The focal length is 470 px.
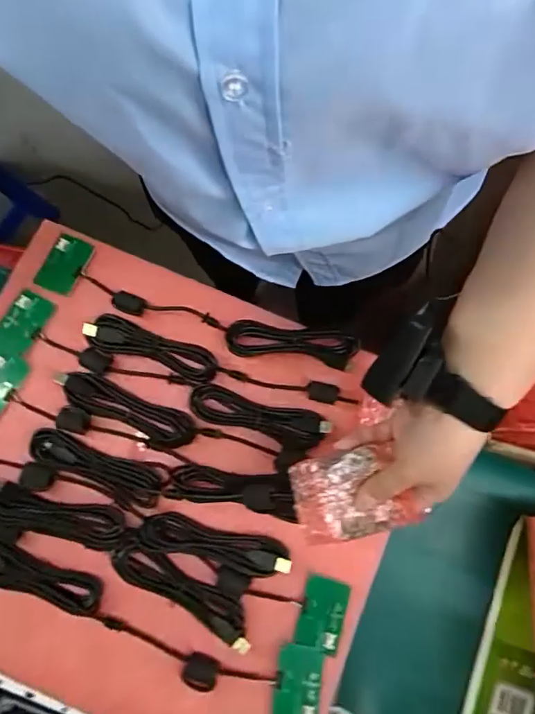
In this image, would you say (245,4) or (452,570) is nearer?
(245,4)

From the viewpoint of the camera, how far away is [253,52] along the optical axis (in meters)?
0.170

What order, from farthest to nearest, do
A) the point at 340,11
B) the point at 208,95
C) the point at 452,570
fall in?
1. the point at 452,570
2. the point at 208,95
3. the point at 340,11

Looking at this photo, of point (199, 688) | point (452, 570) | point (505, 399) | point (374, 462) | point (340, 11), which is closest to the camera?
point (340, 11)

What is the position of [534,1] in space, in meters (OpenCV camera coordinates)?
(0.081, -0.108, 0.144)

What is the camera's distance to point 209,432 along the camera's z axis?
509 mm

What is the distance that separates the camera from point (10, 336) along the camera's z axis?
522 mm

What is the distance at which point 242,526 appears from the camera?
19.74 inches

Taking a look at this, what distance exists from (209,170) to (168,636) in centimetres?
43.5

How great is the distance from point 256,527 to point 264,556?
0.035m

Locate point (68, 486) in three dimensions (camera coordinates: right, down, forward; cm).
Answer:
(-20.9, 13.6, 49.9)

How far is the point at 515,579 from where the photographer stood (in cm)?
51.4

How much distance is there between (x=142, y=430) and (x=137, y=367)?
7.0 cm

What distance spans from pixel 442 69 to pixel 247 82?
0.071 m

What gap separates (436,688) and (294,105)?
565 millimetres

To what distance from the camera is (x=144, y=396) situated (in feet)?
1.692

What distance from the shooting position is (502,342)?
0.308 m

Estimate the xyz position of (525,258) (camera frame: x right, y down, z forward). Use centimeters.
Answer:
(16.3, -6.2, 30.0)

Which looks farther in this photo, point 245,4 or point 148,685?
point 148,685

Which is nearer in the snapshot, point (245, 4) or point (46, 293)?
point (245, 4)

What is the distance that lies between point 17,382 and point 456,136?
48.4cm

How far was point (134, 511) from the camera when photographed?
0.492 meters

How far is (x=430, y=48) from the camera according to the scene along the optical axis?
6.22 inches
